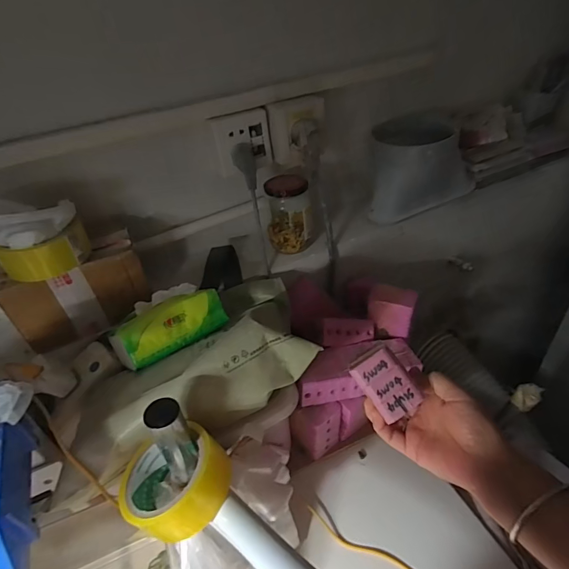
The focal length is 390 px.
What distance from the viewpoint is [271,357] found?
0.42m

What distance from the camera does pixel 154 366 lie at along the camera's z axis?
0.47 meters

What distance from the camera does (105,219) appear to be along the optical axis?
602 millimetres

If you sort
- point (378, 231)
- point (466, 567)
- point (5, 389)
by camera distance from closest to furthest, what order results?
point (5, 389) < point (466, 567) < point (378, 231)

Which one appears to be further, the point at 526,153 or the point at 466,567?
the point at 526,153

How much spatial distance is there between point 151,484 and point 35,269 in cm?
29.6

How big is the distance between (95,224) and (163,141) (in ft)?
0.57

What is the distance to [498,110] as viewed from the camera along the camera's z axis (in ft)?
2.59

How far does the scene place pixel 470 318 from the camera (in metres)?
1.03

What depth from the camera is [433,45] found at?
77.8 cm

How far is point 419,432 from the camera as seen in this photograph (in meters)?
0.39

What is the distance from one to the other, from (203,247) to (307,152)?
24.3cm

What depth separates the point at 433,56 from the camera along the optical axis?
78.8 centimetres

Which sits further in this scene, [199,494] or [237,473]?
[237,473]

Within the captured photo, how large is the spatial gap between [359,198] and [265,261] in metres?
0.28

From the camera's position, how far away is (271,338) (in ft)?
1.39

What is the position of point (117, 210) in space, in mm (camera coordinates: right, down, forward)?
(-259, -115, 611)

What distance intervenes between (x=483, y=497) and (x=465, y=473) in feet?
0.07

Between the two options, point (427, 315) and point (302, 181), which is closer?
point (302, 181)

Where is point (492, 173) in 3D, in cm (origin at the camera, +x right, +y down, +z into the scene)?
(43.1, -22.9, 79.2)

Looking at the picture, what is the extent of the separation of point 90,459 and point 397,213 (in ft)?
1.99

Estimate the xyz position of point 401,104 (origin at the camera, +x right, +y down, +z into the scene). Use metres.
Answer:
(0.226, -0.348, 0.747)

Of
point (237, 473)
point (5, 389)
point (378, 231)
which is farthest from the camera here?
point (378, 231)
